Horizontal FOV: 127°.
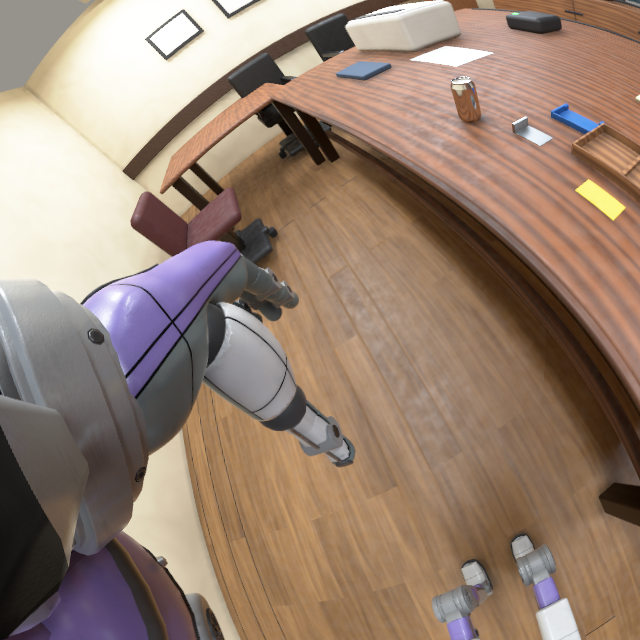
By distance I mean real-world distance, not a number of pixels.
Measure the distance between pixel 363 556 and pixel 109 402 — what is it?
50.33 inches

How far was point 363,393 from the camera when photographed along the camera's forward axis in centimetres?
121.5

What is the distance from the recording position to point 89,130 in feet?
6.690

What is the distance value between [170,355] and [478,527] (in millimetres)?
1180

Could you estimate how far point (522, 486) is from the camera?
0.733 metres

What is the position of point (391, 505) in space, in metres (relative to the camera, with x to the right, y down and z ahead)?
(0.279, 0.724, 0.941)

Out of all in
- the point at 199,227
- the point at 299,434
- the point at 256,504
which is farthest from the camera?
the point at 199,227

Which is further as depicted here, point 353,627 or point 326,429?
point 353,627

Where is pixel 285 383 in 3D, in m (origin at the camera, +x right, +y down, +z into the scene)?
(-0.013, 0.023, 0.102)

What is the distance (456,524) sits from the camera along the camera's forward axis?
0.790m

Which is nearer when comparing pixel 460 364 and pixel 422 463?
pixel 422 463

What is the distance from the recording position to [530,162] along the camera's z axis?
437 mm

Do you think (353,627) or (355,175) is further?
(355,175)

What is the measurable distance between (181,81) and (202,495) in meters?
3.821

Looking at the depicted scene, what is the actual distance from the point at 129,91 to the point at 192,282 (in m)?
3.737

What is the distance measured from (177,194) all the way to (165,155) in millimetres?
568

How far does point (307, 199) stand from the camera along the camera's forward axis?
6.722 feet

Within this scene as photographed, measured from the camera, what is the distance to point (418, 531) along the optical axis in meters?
0.843

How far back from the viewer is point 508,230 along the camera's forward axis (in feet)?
1.373

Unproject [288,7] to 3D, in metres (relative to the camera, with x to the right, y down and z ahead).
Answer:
(-0.347, -3.446, 1.811)

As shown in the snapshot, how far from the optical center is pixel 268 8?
69.60 inches

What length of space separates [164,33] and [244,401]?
3.712 meters

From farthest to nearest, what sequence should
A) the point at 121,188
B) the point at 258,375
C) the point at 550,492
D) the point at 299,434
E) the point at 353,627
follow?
the point at 121,188, the point at 353,627, the point at 550,492, the point at 299,434, the point at 258,375
